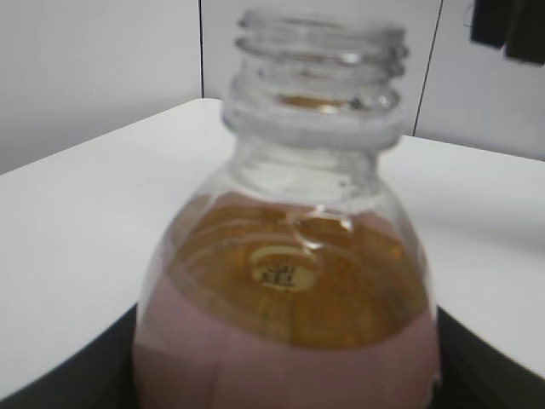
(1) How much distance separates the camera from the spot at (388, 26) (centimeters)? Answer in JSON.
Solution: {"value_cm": 55.0}
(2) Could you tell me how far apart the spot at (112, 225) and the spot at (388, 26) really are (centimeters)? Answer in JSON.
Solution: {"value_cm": 42.1}
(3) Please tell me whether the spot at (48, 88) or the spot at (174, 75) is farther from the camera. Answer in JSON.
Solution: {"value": "spot at (174, 75)"}
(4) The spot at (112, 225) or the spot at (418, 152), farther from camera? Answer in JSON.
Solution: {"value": "spot at (418, 152)"}
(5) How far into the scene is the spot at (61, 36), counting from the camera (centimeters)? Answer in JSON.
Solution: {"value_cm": 48.8}
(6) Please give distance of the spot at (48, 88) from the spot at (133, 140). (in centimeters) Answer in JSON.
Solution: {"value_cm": 10.8}
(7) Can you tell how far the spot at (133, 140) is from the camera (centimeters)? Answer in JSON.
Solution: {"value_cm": 52.8}
